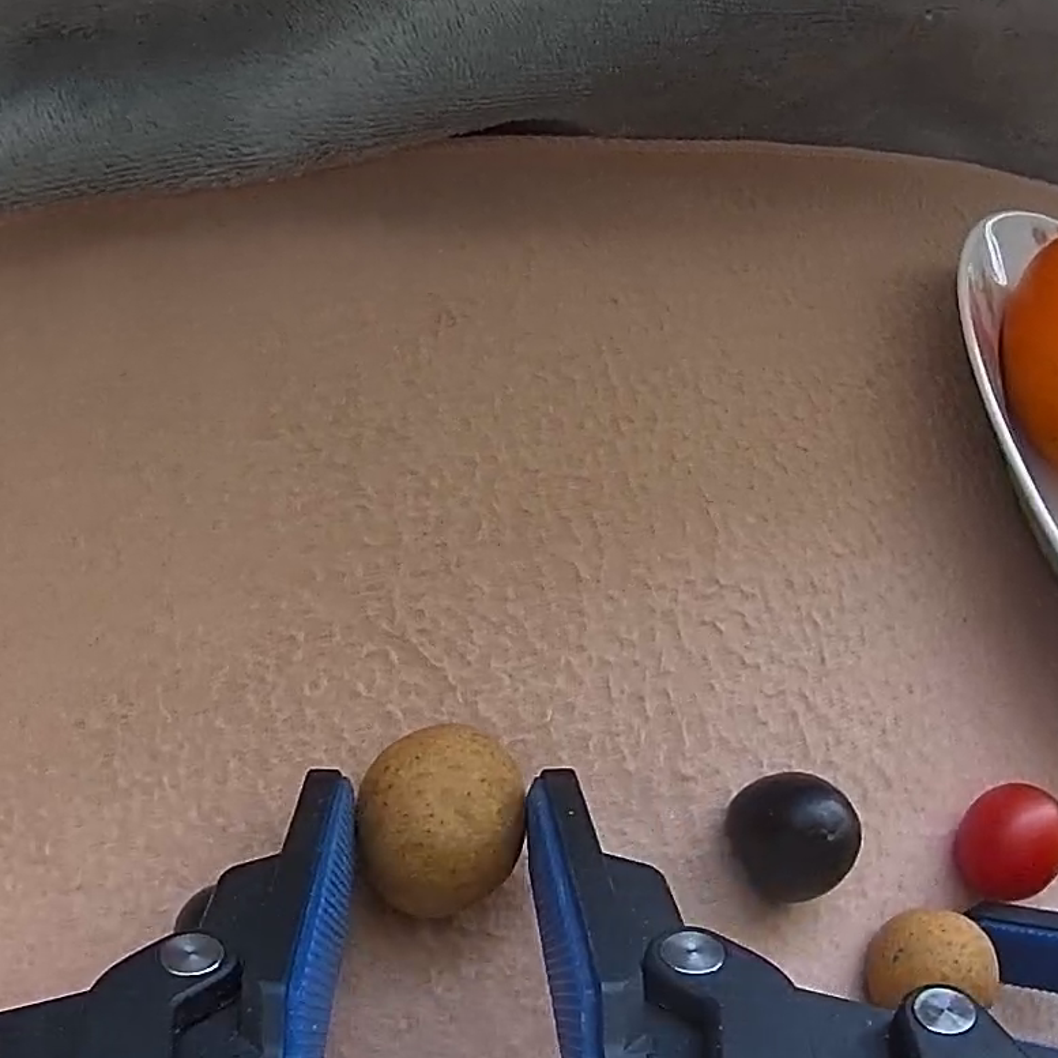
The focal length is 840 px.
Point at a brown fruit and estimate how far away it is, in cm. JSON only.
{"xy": [443, 819], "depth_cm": 11.6}
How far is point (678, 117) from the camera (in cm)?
18.1
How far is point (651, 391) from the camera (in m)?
0.18
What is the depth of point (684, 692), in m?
0.15
